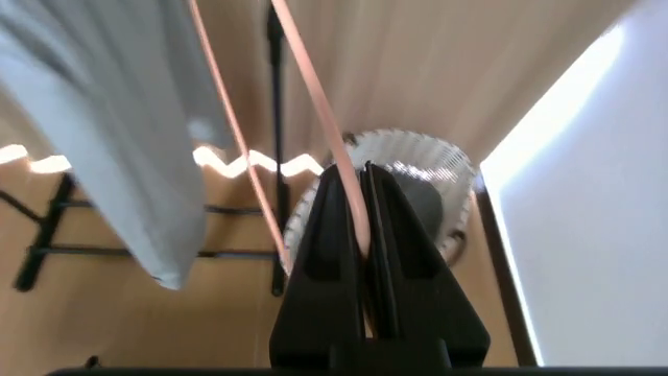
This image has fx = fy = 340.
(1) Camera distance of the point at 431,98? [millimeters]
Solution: Its depth is about 1001 mm.
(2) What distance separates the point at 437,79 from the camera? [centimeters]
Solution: 94.9 cm, roughly.
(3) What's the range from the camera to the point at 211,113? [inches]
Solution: The camera is 34.3 in from the point at 211,113.
